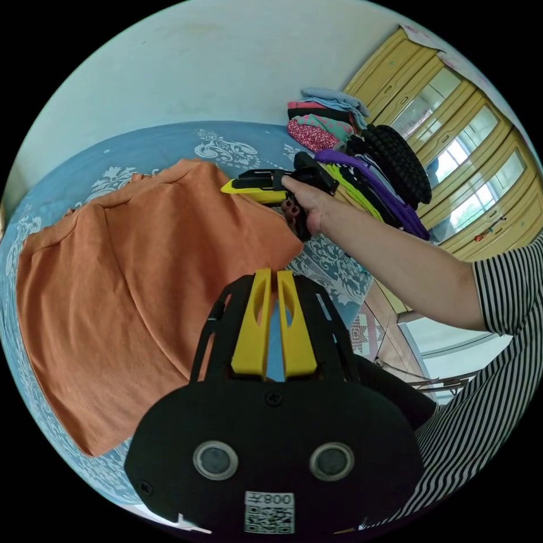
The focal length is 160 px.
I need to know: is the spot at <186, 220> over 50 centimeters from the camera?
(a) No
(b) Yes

(a) No

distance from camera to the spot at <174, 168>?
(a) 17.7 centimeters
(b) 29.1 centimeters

(b) 29.1 centimeters

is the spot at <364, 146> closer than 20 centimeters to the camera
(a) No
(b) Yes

(a) No

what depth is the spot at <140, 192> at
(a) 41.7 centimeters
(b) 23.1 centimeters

(b) 23.1 centimeters

